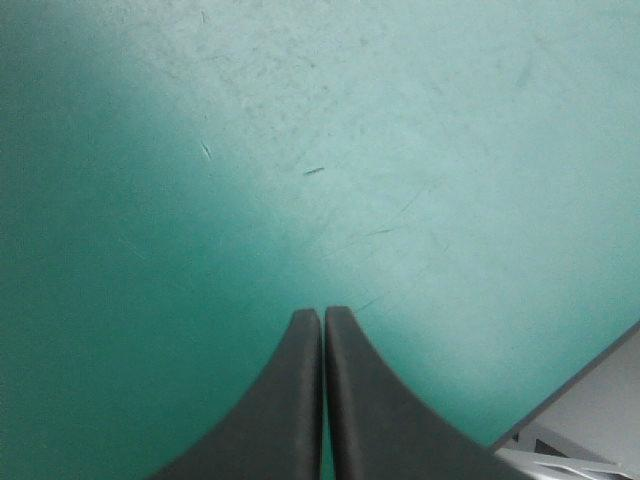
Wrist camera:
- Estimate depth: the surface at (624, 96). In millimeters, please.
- About 206 millimeters.
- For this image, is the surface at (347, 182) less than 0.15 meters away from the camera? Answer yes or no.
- No.
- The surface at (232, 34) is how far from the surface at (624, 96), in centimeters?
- About 17.4 centimeters.
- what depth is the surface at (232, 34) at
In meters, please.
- About 0.237 meters.
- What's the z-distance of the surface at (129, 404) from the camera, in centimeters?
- About 20.7 centimeters.
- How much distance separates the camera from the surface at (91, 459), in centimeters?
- About 20.4 centimeters.
